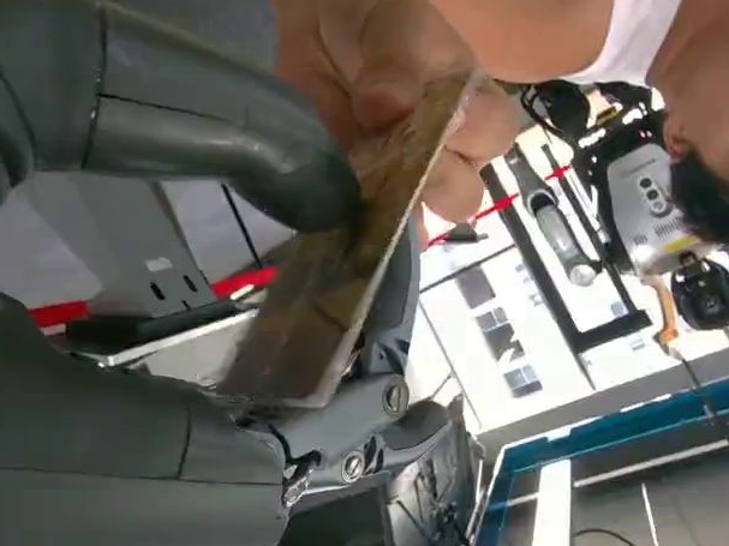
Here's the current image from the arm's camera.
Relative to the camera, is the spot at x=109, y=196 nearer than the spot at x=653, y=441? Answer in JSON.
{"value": true}

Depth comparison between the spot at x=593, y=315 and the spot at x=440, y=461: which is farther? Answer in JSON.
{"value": "spot at x=593, y=315"}

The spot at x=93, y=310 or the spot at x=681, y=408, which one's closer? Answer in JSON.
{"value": "spot at x=93, y=310"}

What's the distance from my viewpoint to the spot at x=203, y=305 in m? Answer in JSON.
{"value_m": 1.15}

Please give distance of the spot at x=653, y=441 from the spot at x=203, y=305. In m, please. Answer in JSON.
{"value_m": 3.16}

